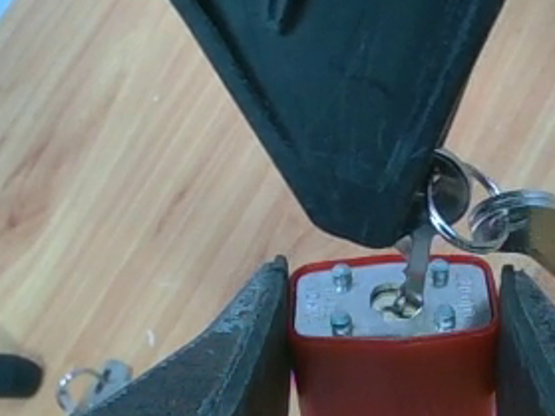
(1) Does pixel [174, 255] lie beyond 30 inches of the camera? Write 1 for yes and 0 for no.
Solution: 0
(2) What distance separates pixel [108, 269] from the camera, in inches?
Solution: Estimated at 15.4 inches.
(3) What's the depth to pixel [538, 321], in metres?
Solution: Pixel [538, 321] sits about 0.113 metres away.
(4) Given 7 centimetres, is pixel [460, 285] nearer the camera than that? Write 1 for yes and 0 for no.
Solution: 0
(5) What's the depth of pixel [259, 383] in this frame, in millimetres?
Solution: 99 millimetres, roughly.
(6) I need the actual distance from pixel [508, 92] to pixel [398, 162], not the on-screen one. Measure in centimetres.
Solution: That's roughly 18.9 centimetres.
